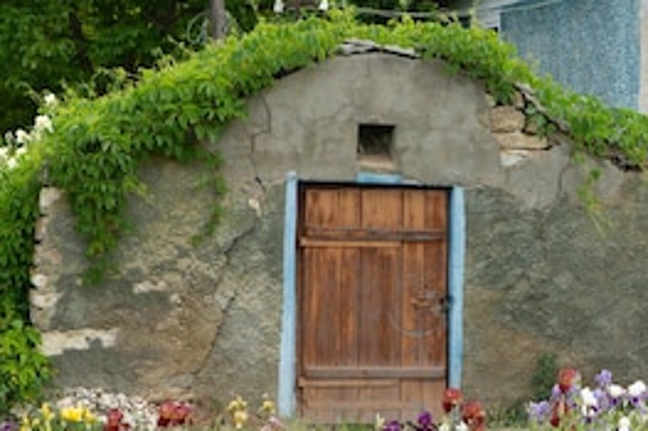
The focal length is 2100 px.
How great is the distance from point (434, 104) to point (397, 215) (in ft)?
2.36

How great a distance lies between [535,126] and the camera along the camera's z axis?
1294cm

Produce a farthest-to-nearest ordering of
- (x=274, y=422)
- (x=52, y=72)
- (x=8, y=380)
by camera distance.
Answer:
(x=52, y=72) → (x=8, y=380) → (x=274, y=422)

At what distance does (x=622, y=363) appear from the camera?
1316 centimetres

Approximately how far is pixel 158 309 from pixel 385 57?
6.72 feet

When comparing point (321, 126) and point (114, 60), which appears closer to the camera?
point (321, 126)

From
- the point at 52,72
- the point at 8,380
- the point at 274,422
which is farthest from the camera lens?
the point at 52,72

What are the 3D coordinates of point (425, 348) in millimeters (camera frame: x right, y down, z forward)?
(623, 823, 12983)

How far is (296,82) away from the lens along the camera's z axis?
12683 millimetres

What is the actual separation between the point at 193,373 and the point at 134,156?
52.6 inches

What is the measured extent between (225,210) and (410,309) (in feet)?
4.39

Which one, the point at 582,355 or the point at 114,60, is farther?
the point at 114,60

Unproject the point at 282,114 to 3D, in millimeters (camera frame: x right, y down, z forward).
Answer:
(-249, -604, 12675)

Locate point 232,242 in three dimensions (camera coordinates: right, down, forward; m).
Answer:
(-0.54, 0.16, 12.59)

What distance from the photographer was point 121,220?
12.3 m

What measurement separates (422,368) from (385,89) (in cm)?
173

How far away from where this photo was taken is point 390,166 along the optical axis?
42.3 ft

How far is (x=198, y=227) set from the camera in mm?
12513

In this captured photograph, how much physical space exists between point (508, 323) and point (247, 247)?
171 cm

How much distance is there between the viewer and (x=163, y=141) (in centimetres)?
1233

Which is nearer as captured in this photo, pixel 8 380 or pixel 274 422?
pixel 274 422

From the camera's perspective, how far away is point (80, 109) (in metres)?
12.6

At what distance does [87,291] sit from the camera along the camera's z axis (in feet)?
40.3
